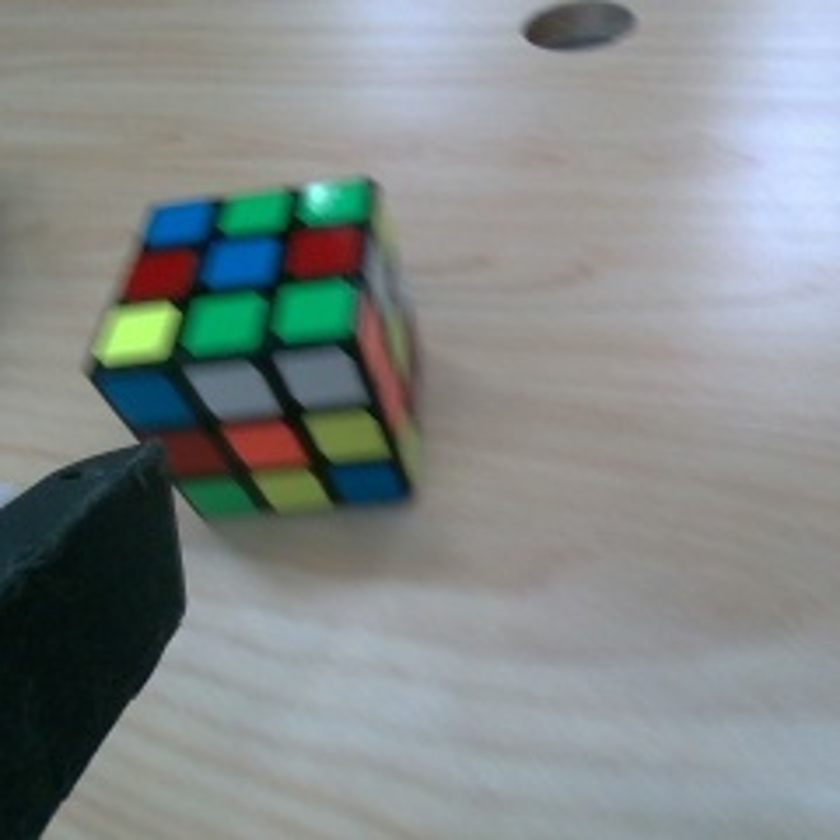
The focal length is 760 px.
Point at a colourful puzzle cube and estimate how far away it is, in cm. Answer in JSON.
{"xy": [250, 369], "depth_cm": 15.5}
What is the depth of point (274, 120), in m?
0.318
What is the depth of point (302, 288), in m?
0.160
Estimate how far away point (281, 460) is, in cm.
17.6
